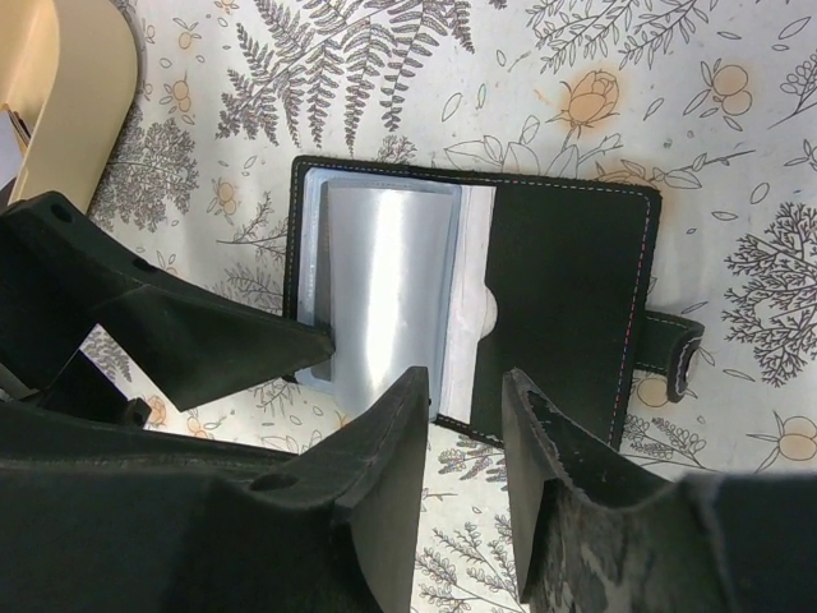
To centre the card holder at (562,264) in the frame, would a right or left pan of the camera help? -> Right.
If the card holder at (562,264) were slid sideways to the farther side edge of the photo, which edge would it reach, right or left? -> Left.
